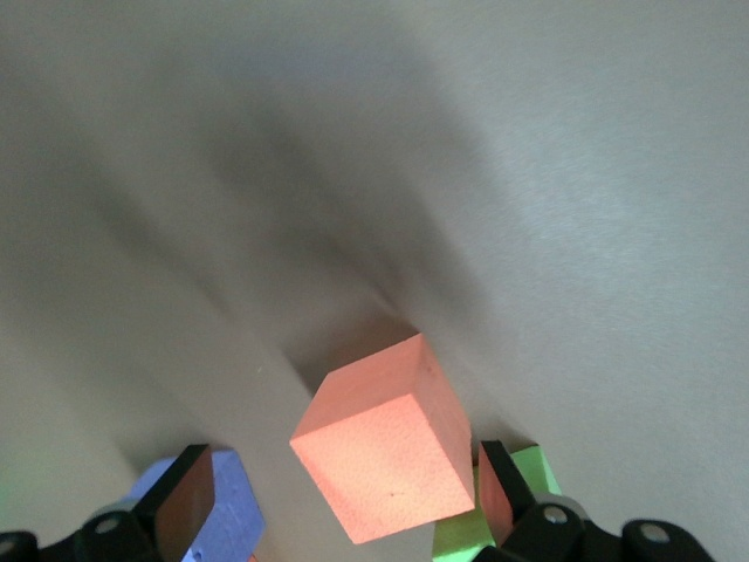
From the camera's view, which way should the green cube near (460,535) be slid if it is meant to get closer to the purple block near (229,514) sideways: right or left?
[A] right
[B] left
=> B
If tape were laid horizontally from the left edge of the picture, which would it reach using less tape, the purple block near (229,514) or the green cube near (460,535)?
[A] the purple block
[B] the green cube
=> A
